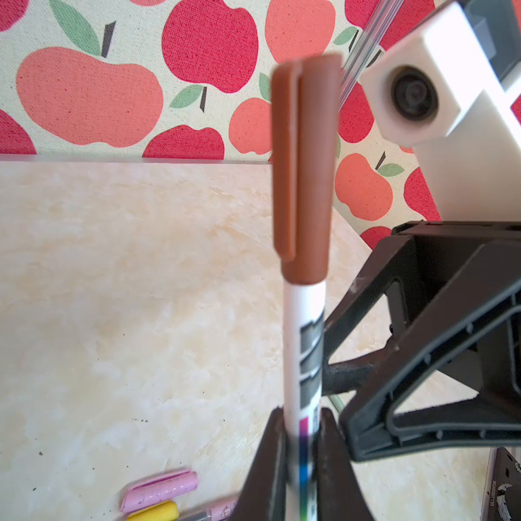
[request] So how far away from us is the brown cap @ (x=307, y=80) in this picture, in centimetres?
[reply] The camera is 5.0 cm from the brown cap @ (x=307, y=80).
